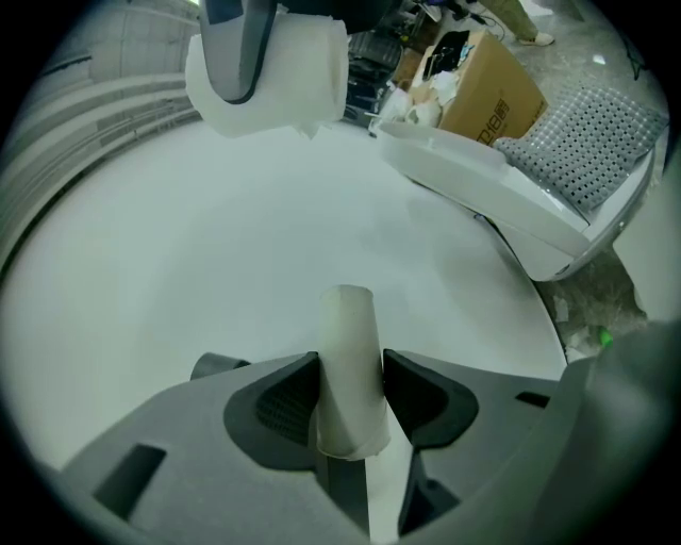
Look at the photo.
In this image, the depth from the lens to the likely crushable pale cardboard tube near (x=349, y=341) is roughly 9.4 cm.
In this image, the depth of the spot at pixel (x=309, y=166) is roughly 47.4 cm.
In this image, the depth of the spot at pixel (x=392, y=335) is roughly 19.5 cm.
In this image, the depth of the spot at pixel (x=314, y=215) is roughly 30.9 cm.
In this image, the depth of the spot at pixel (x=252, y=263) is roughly 21.1 cm.
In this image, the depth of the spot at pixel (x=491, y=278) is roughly 33.2 cm.
